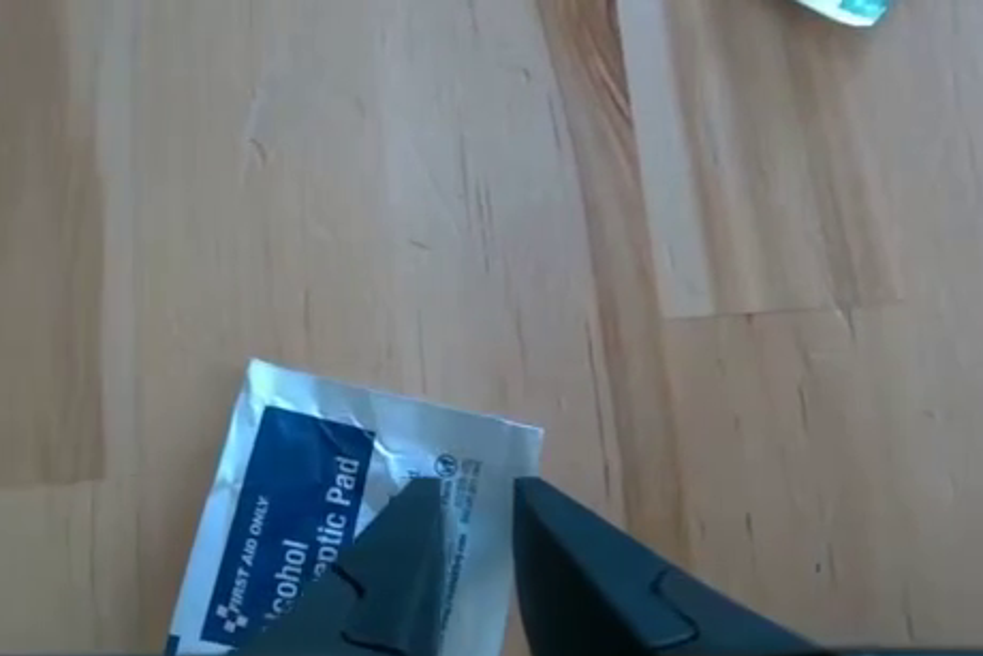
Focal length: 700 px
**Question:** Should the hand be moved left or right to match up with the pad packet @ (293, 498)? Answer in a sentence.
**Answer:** Relative to my fingers, the pad packet @ (293, 498) is on my left.

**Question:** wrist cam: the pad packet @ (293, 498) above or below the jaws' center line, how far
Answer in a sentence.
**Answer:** In the tool frame, the pad packet @ (293, 498)'s up/down displacement from the approach line is 0.7 cm up.

